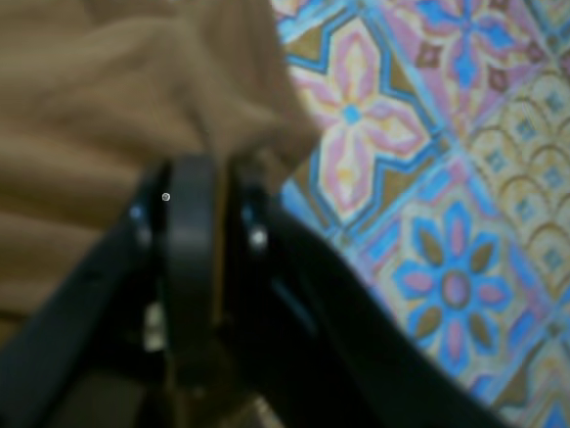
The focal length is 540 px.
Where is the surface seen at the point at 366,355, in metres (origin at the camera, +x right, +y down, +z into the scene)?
(0.010, 0.018, 0.068)

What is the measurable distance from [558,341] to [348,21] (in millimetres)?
187

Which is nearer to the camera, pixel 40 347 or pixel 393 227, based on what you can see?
pixel 40 347

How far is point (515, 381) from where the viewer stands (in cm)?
26.5

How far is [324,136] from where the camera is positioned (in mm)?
233

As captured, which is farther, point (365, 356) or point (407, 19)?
point (407, 19)

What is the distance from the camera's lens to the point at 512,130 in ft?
0.96

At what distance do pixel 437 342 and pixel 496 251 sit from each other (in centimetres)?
5.9

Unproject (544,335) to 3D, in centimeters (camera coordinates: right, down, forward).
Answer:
(12.4, 6.0, 28.0)

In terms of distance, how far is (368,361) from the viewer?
0.07 meters

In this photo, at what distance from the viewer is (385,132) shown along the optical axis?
251mm

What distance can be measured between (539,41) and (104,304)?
0.31 m

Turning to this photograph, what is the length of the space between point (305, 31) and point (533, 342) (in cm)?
18.2

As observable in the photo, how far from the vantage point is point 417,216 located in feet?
0.83

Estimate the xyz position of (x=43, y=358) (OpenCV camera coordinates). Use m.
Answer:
(-0.030, 0.018, 0.063)

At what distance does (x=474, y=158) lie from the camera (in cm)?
27.7

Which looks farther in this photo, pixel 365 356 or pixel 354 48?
pixel 354 48

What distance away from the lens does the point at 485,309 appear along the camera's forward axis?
0.26m

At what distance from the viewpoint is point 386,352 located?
2.73 inches

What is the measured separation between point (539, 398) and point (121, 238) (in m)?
0.25

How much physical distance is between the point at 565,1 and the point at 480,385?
0.23 metres
